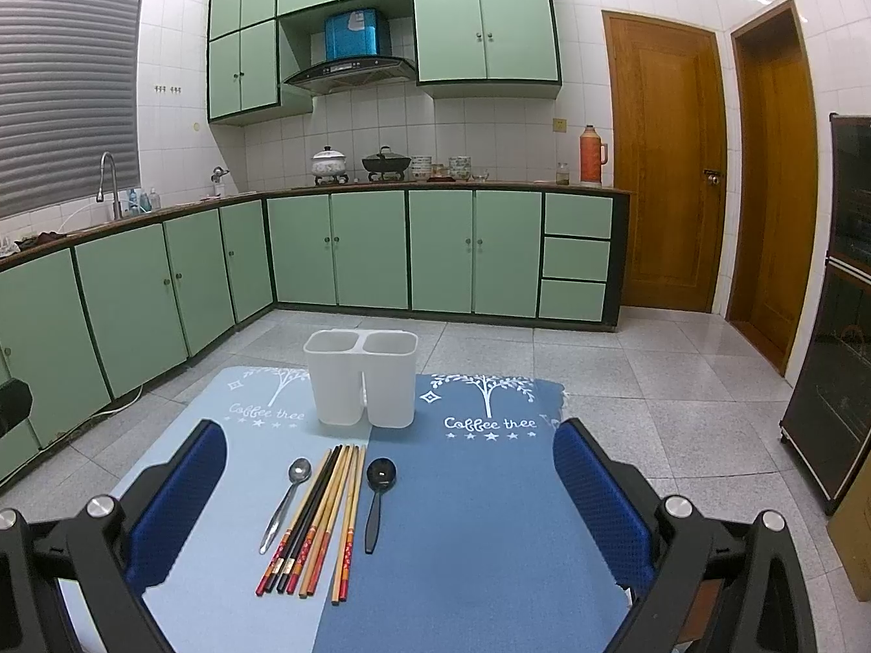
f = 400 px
Input: Can the hand, opened 7 cm, get around the white caddy seen at 362,386? Return a boolean.
Output: False
Input: When you look at this photo, can you tell me which of the two, the mat seen at 487,538 or the white caddy seen at 362,386, is positioned farther away from the camera that took it? Reply in plain English.
Output: The white caddy, it's more distant.
Input: The white caddy seen at 362,386 is how far from the mat seen at 487,538? In centimetres, please. Reply in plain English.
Output: About 27.4 cm.
